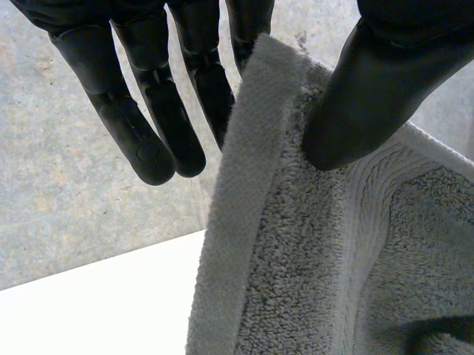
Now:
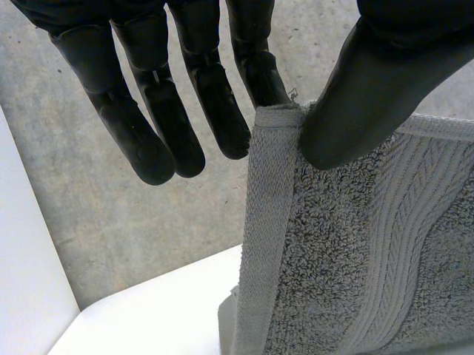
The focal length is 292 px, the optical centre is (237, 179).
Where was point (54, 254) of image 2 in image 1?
out of view
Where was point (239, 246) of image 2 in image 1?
[112, 259]
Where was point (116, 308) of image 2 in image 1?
out of view
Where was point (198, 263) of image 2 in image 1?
[63, 275]
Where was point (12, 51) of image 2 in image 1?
out of view
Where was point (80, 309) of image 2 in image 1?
out of view
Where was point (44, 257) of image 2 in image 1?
out of view
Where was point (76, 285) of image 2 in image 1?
out of view
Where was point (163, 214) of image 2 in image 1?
[27, 220]
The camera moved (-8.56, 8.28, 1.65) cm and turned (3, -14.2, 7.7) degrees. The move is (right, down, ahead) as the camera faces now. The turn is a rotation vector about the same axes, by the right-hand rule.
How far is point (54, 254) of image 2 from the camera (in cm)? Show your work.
Same point in image 1: out of view, so can't triangulate
Depth by eye ≈ 56.6 cm
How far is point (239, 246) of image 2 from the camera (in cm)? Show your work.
Same point in image 1: (112, 259)
Lens distortion: small
Corrected for the turn = (112, 259) rotated by (-3, 14.2, -7.7) degrees = (201, 280)
Shift in x = 201 − 239 = -38 px
Pixels from centre = 201 − 237 = -36 px
Depth = (focal length × move right − pixels from centre × move ahead) / shift = (292 × (-8.56) − (-36) × 1.65) / (-38) = (-2499.52 − (-59.4)) / (-38) = -2440.12 / (-38) = 64.2 cm
